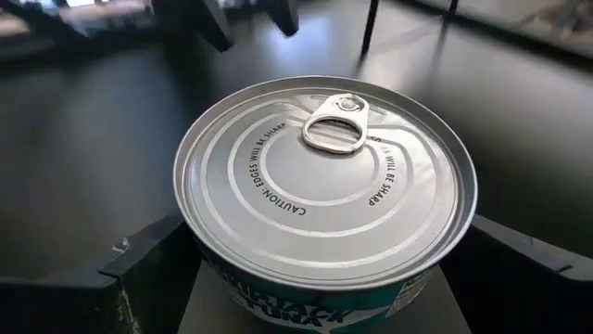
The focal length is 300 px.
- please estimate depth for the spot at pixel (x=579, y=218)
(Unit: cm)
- roughly 21.6 cm
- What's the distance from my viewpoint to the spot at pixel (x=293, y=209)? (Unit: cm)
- roughly 8.2 cm
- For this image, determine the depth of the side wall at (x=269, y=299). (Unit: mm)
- roughly 76 mm
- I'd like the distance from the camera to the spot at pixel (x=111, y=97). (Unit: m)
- roughly 0.314 m
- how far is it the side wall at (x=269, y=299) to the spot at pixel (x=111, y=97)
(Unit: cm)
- roughly 32.1 cm
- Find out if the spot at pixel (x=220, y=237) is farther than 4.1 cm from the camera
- yes
